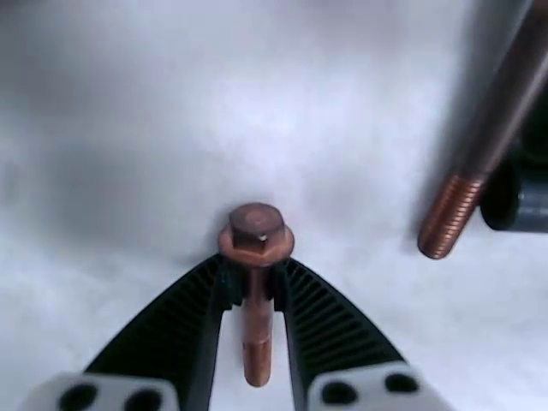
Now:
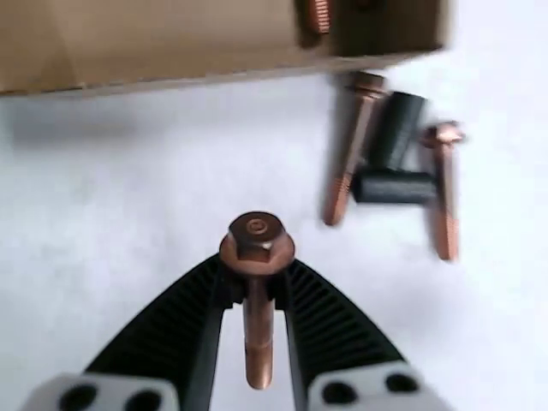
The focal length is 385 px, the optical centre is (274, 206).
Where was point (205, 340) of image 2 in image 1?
on the gripper
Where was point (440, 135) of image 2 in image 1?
out of view
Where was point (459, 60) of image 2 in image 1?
out of view
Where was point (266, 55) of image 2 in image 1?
out of view
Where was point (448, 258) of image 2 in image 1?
out of view
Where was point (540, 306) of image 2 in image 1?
out of view
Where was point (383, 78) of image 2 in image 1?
out of view
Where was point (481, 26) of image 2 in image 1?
out of view
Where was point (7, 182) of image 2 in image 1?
out of view
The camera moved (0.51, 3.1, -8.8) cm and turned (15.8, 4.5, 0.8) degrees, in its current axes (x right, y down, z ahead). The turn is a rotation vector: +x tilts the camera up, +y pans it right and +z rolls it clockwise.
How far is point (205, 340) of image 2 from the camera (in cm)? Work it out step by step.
Match in image 1: it moves with the camera, so can't triangulate
Estimated depth ≈ 9.3 cm
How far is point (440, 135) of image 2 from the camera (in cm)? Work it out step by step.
Match in image 1: out of view, so can't triangulate
Estimated depth ≈ 17.6 cm
